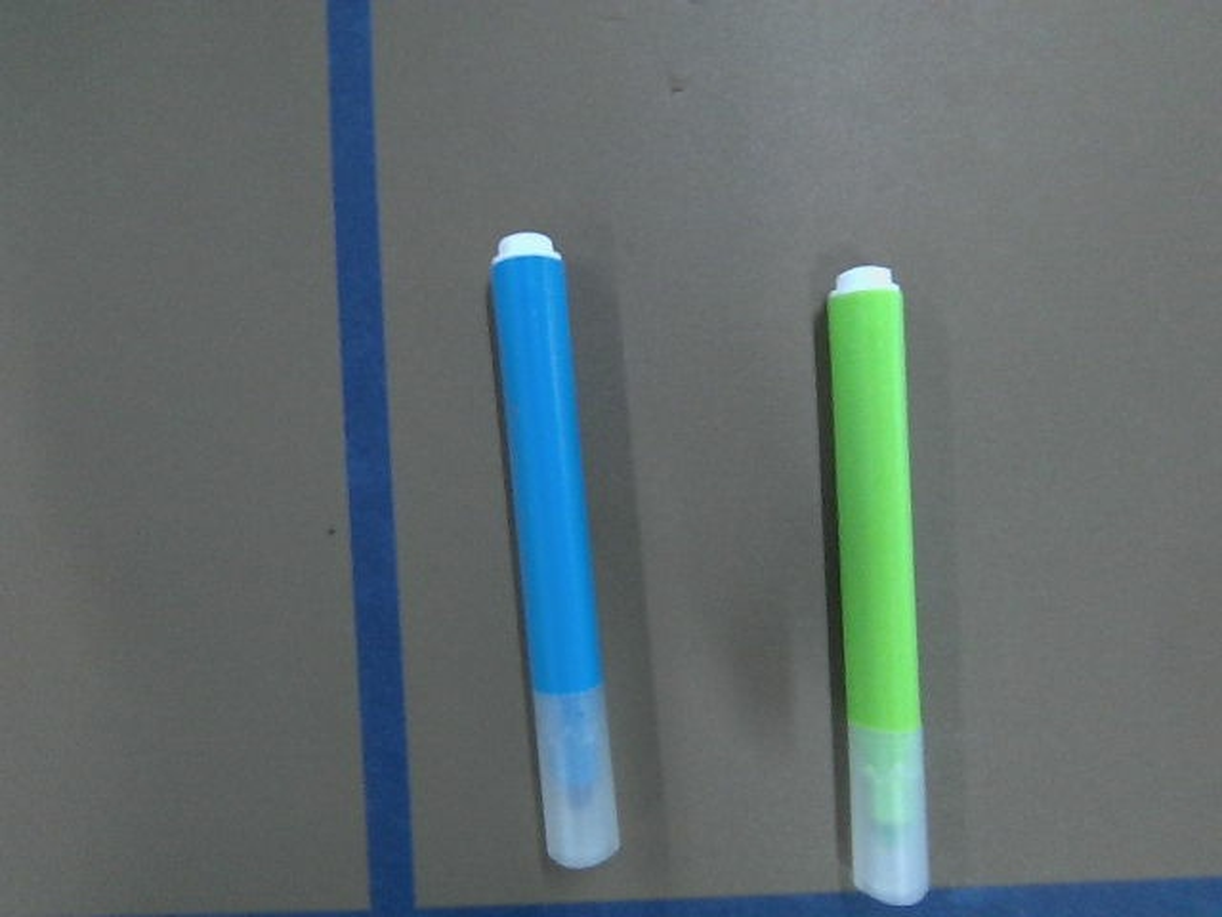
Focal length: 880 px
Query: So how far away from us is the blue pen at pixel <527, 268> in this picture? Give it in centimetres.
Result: About 18.5 centimetres from the camera.
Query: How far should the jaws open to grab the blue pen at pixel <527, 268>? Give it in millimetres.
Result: Around 15 millimetres, I'd say.
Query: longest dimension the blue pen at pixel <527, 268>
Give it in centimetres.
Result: I'd put the blue pen at pixel <527, 268> at 13.4 centimetres.
